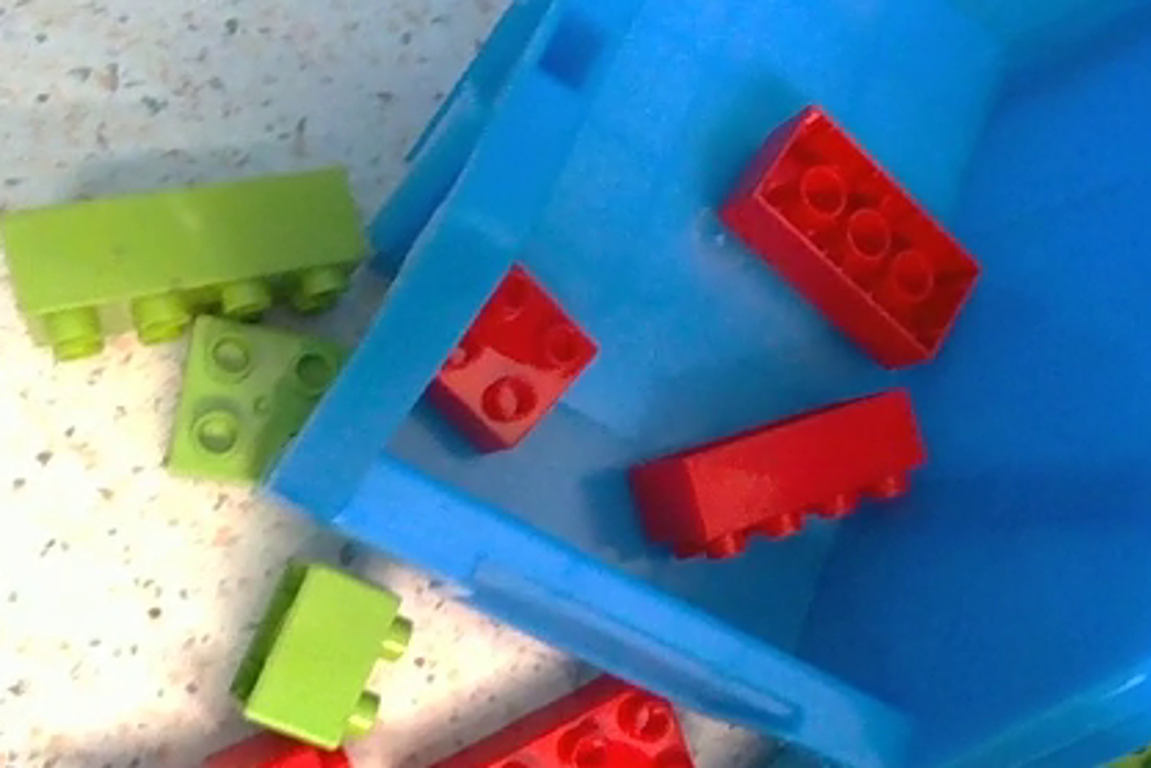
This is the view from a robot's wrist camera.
**Looking at the picture, would you say the red lego at 826,216 is left or right of the lime brick at 230,250? Return JSON.**
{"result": "right"}

**width of the lime brick at 230,250 more than 1 cm? Return JSON.**
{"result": true}

**Based on the photo, is the red lego at 826,216 too wide to grip with fingers that open to 2 cm? Return JSON.**
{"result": true}

